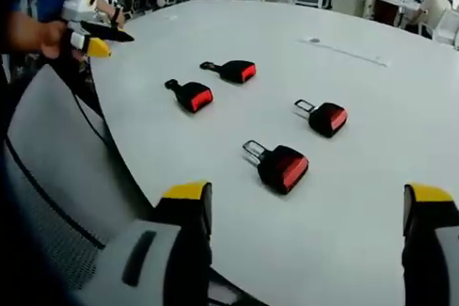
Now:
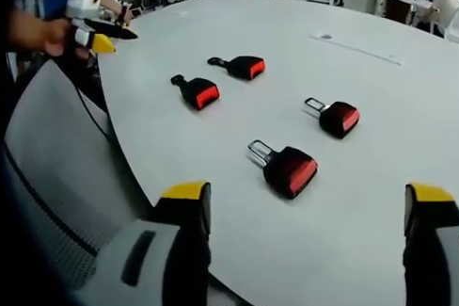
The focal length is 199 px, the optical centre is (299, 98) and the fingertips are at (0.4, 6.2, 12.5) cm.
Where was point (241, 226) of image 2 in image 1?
[238, 222]
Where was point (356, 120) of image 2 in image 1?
[344, 119]
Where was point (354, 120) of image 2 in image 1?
[342, 119]
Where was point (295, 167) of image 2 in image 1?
[288, 164]
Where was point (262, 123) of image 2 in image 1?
[254, 124]
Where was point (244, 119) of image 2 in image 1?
[237, 120]
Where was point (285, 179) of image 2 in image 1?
[279, 176]
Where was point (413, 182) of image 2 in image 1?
[411, 182]
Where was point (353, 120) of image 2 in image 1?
[341, 119]
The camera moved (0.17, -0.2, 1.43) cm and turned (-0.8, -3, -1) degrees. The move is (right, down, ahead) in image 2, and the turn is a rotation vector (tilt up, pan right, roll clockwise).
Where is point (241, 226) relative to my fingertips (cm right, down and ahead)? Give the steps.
Same point in image 1: (238, 222)
Lens distortion: too large to triangulate
Depth ≈ 16.7 cm
Right of the camera ≈ -6.0 cm
Down from the camera ≈ 13.0 cm
Offset = (right, down, depth) - fingertips = (-6.0, 13.0, 16.7) - (0.4, 6.2, 12.5) = (-6.4, 6.8, 4.2) cm
Between the fingers? no
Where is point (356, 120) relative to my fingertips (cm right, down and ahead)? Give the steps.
Same point in image 1: (344, 119)
Lens distortion: small
Corrected for the turn = (344, 119) rotated by (0.8, 3, 1) degrees = (355, 117)
Parallax in y = 117 - 120 = -3 px, too small to triangulate
Depth ≈ 28.2 cm
Right of the camera ≈ 8.4 cm
Down from the camera ≈ 3.1 cm
Offset = (right, down, depth) - fingertips = (8.4, 3.1, 28.2) - (0.4, 6.2, 12.5) = (8.0, -3.1, 15.7) cm
Between the fingers? no
